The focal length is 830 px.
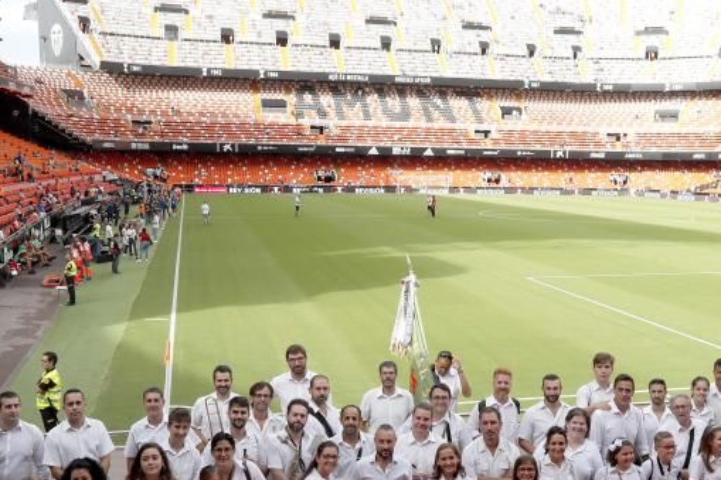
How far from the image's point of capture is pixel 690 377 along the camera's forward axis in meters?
15.3

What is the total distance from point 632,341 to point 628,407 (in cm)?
1010

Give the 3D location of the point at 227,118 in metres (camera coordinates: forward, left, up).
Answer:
(77.21, 12.03, 10.94)

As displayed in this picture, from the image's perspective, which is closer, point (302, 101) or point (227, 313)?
point (227, 313)

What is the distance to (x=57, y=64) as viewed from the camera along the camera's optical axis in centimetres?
7953

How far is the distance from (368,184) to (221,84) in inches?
702

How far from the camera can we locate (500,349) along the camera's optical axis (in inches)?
688

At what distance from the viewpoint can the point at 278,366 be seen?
15799 mm

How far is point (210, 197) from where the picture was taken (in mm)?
62816

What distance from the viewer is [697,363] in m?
16.5

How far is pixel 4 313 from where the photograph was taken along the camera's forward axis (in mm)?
21501

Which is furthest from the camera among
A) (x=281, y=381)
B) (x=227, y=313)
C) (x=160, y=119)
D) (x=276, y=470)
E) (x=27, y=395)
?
(x=160, y=119)

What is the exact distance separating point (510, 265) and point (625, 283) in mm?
4538

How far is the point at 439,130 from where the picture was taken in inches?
3174

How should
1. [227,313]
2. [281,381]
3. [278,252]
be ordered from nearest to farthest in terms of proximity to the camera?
[281,381], [227,313], [278,252]

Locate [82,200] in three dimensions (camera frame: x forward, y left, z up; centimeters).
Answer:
(4363, 1423, 197)

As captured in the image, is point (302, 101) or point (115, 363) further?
point (302, 101)

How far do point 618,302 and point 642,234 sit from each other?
1802 centimetres

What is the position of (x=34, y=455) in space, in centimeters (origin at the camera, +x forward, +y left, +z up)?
(757, 296, -196)

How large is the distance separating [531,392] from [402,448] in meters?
7.71

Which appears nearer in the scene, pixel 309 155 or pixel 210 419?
pixel 210 419

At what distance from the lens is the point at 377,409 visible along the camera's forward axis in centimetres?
901

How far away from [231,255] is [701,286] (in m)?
16.4
